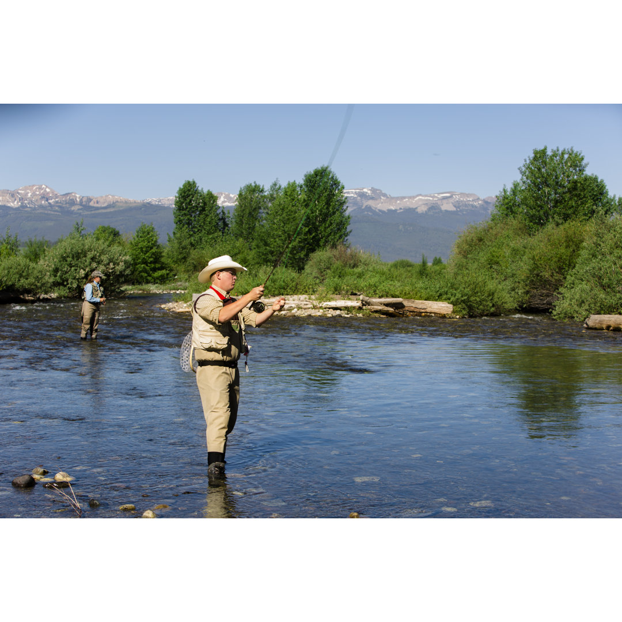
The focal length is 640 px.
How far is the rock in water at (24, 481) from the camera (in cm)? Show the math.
Edge pixels: (11, 482), (35, 482)
Real span ≈ 21.1 cm
Span in the image = 35 - 11 = 24 px
Depth = focal length × real span / span in the image = 640 × 21.1 / 24 = 562.7 cm
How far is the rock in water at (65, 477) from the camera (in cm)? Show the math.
Edge pixels: (53, 477), (74, 477)
Real span ≈ 18.4 cm
Span in the image = 74 - 53 = 21 px
Depth = focal length × real span / span in the image = 640 × 18.4 / 21 = 560.8 cm
